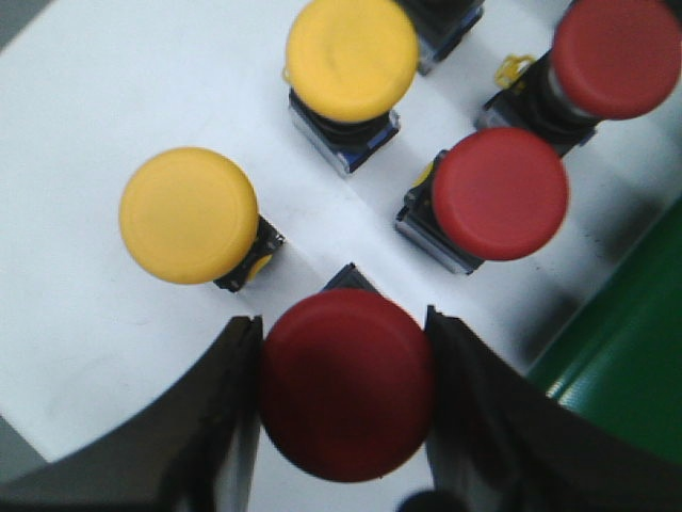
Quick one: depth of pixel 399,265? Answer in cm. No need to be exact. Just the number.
22
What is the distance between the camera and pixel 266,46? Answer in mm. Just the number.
229
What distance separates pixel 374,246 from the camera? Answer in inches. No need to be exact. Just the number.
9
